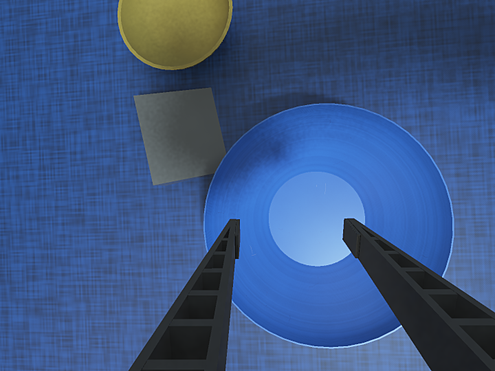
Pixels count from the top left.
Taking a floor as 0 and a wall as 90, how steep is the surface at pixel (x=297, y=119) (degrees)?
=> 54
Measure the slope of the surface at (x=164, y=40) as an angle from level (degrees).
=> 0
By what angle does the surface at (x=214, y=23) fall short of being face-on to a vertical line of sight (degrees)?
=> 29
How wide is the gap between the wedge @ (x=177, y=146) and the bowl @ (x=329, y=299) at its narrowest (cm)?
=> 3.3
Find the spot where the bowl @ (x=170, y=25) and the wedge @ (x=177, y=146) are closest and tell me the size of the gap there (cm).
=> 1.8
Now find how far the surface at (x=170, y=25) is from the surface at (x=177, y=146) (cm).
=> 12.1
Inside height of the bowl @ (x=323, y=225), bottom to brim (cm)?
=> 5.0
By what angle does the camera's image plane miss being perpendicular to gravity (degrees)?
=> 7
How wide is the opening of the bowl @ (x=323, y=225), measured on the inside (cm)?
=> 18.1
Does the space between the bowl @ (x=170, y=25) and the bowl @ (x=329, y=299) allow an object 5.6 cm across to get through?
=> Yes.
